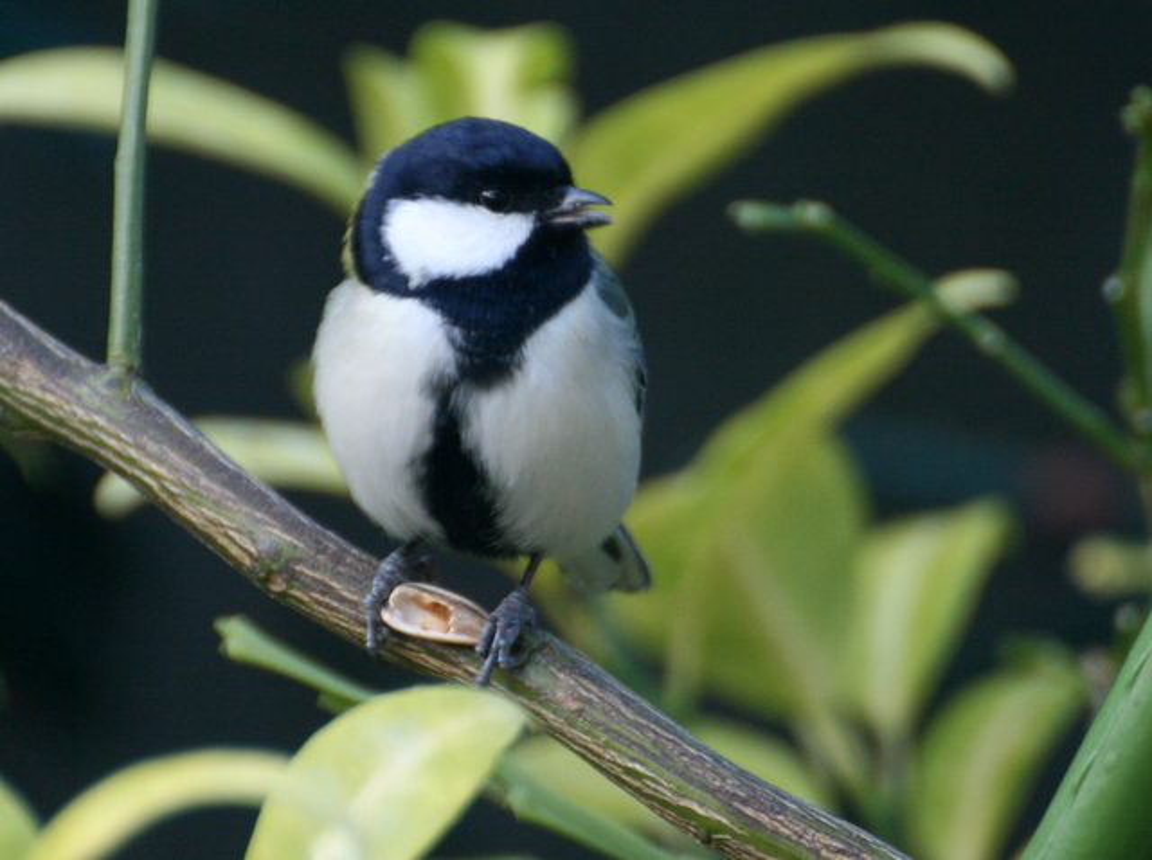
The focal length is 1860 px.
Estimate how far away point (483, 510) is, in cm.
33.3
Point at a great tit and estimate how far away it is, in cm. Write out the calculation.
Position in the image: (486, 371)
Opposite edges: (449, 123), (524, 657)
Apparent size = sqrt((524 - 449)^2 + (657 - 123)^2) = 539 px
Actual size ≈ 9.4 cm
Distance = focal length * actual size / apparent size = 1860 * 9.4 / 539 = 32.4 cm
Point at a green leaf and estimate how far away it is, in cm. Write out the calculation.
Position in the image: (742, 114)
Opposite edges: (576, 175), (965, 31)
Apparent size = sqrt((965 - 576)^2 + (175 - 31)^2) = 415 px
Actual size ≈ 7.1 cm
Distance = focal length * actual size / apparent size = 1860 * 7.1 / 415 = 31.8 cm
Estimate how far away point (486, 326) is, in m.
0.31
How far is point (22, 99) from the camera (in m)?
0.31
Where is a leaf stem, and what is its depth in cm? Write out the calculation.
Position in the image: (960, 322)
Opposite edges: (733, 204), (1143, 459)
Apparent size = sqrt((1143 - 733)^2 + (459 - 204)^2) = 483 px
Actual size ≈ 7.3 cm
Distance = focal length * actual size / apparent size = 1860 * 7.3 / 483 = 28.1 cm
